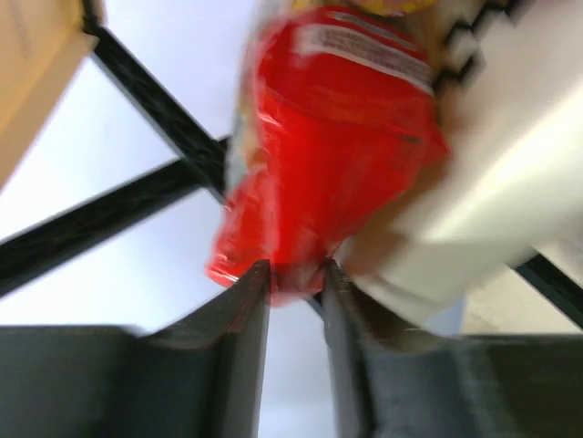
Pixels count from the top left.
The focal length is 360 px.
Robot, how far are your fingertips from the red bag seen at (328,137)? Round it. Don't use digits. seven centimetres
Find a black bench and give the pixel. black bench not found
